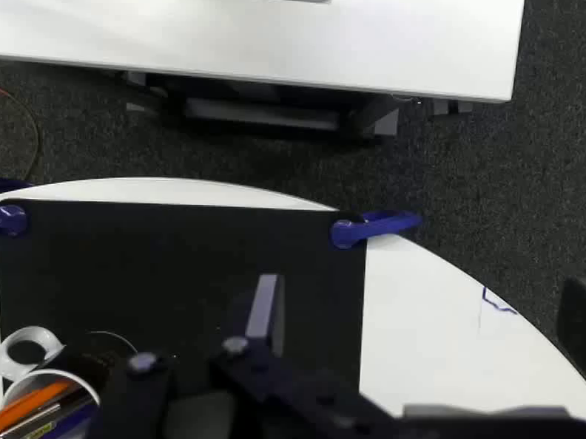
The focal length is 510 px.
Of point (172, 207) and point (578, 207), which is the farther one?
point (578, 207)

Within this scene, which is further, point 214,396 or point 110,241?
point 110,241

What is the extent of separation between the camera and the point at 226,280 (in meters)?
0.515

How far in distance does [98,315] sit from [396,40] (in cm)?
39.7

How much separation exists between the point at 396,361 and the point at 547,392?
16.3 centimetres

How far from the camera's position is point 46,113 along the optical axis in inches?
49.15

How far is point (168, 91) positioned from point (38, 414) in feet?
2.595

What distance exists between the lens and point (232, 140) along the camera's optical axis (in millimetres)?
1225

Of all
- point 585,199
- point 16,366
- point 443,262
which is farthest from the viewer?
point 585,199

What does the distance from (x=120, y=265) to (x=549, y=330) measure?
1113mm

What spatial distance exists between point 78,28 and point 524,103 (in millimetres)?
1032

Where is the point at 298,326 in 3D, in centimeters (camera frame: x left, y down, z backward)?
(-0.6, 11.0, -51.6)

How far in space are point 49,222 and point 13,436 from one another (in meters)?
0.198

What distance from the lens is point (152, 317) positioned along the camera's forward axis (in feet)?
1.716

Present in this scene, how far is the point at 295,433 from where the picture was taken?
0.291 feet

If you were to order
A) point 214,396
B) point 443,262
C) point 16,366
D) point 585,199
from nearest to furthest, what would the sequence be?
point 214,396
point 16,366
point 443,262
point 585,199

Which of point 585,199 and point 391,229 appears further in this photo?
point 585,199

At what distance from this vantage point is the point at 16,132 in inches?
49.57

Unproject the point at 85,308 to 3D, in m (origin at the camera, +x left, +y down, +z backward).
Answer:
(0.210, 0.091, -0.526)

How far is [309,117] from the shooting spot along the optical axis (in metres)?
1.160

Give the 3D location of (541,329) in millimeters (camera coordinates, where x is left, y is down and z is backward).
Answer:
(-626, 278, -1234)

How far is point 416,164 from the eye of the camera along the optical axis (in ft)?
3.956

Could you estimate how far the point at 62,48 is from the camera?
47.2cm
